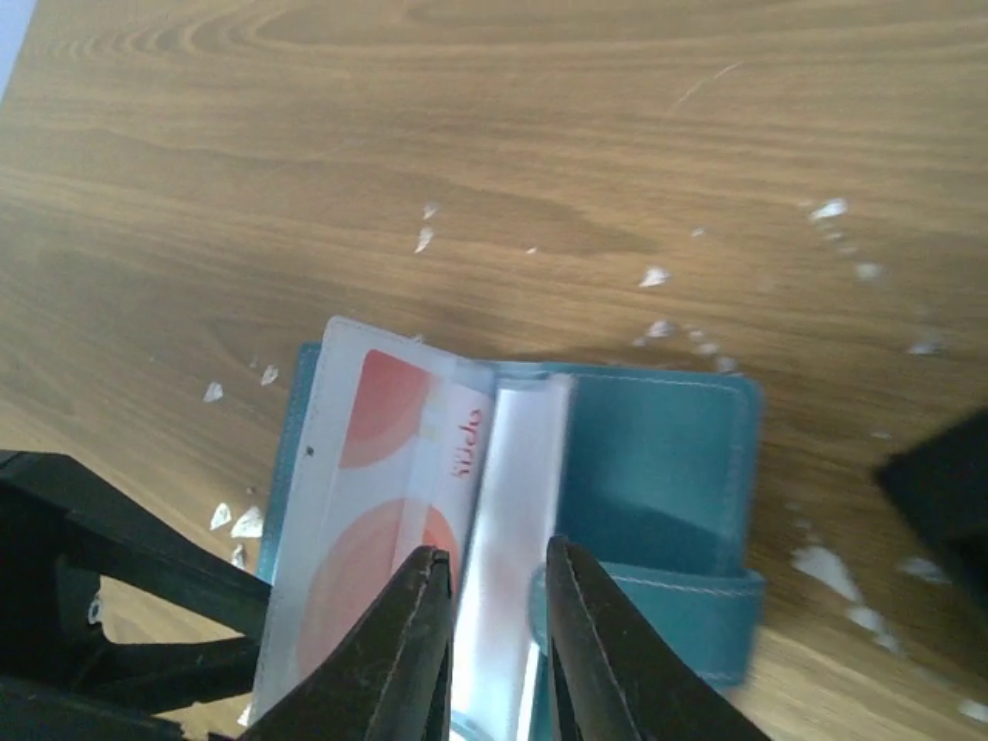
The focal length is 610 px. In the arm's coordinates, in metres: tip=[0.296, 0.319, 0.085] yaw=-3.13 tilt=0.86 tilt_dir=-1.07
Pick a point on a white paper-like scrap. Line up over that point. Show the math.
White paper-like scrap: pixel (249, 525)
Spot straight below the gripper: (617, 566)
Offset right in the picture ≈ -0.147 m
Offset up in the picture ≈ 0.013 m
Picture right, in the arm's axes = (cos(yaw), sin(yaw)) = (cos(-3.13), sin(-3.13)) = (-1.000, -0.012)
Picture up, in the arm's axes = (-sin(yaw), cos(yaw)) = (0.012, -1.000)
Move = offset right × picture right + offset up × picture up = -0.147 × (-1.000, -0.012) + 0.013 × (0.012, -1.000) = (0.147, -0.011) m
Goal = tip + move = (0.296, 0.319) + (0.147, -0.011) = (0.443, 0.308) m
Distance to move = √(0.147² + (-0.011)²) = 0.147 m
Lined up already (within 0.02 m)? 0.147 ≥ 0.02, so no
